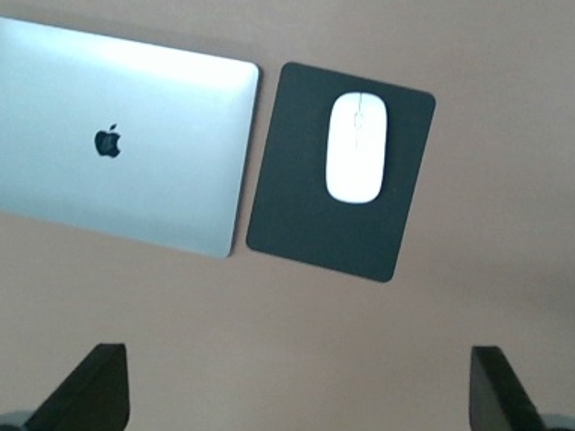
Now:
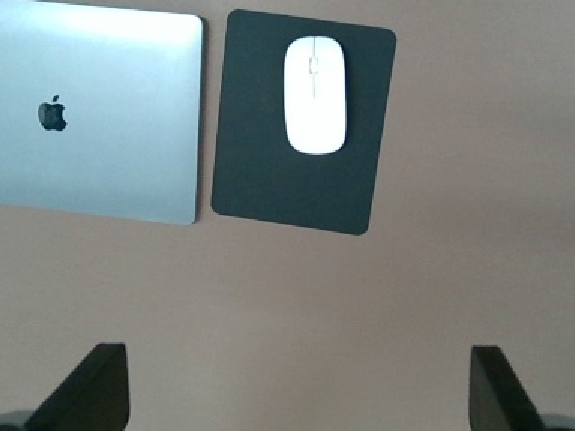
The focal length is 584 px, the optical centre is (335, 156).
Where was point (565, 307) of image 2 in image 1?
[574, 370]
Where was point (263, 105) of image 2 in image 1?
[306, 152]
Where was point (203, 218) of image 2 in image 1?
[237, 252]
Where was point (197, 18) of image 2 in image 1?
[254, 67]
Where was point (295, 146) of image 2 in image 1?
[331, 193]
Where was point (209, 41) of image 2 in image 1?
[262, 88]
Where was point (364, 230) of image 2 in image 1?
[388, 278]
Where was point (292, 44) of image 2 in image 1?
[339, 98]
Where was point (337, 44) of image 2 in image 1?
[381, 102]
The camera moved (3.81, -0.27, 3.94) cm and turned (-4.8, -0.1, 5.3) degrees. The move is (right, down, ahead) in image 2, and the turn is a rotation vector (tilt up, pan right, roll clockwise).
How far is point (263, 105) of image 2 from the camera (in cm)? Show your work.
In image 1: (306, 152)
Lens distortion: small
With the camera's turn undone = (306, 152) rotated by (4.8, 0.1, -5.3) degrees = (304, 106)
Shift in x = 304 - 263 = 41 px
Pixels from centre = 304 - 335 = -31 px
Depth = (focal length * move right - pixels from centre * move ahead) / shift = (584 * 3.81 - (-31) * 3.94) / 41 = (2225.04 - (-122.14)) / 41 = 2347.18 / 41 = 57.2 cm
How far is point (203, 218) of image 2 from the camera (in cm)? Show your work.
In image 1: (237, 252)
Lens distortion: small
With the camera's turn undone = (237, 252) rotated by (4.8, 0.1, -5.3) degrees = (246, 211)
Shift in x = 246 - 203 = 43 px
Pixels from centre = 246 - 335 = -89 px
Depth = (focal length * move right - pixels from centre * move ahead) / shift = (584 * 3.81 - (-89) * 3.94) / 43 = (2225.04 - (-350.66)) / 43 = 2575.7 / 43 = 59.9 cm
